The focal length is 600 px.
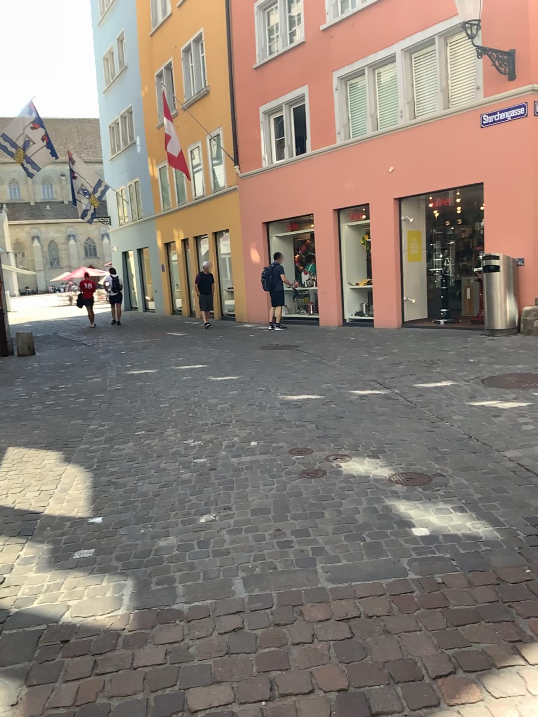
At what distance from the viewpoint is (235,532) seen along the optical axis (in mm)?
2986

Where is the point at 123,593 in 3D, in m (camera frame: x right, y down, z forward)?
(-0.61, 0.99, 2.50)

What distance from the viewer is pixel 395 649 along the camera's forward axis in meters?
1.99

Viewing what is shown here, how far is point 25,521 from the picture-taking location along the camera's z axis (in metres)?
3.41

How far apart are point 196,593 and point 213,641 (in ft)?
1.13

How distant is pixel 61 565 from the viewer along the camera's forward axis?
2.83 metres

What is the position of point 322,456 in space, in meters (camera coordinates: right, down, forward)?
(0.36, 0.69, 4.12)

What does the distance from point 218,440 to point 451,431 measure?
1791 mm

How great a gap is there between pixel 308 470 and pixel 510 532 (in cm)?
135

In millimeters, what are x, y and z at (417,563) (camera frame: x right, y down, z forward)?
(635, 890, 2578)

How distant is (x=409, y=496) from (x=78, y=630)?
1.84 metres

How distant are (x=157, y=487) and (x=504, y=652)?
2.32 m

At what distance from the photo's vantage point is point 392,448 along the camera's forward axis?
4172 millimetres

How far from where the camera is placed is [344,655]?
1.98 m

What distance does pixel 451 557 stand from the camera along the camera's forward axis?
2.61 meters

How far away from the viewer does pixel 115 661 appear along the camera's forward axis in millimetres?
2064

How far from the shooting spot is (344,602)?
90.7 inches
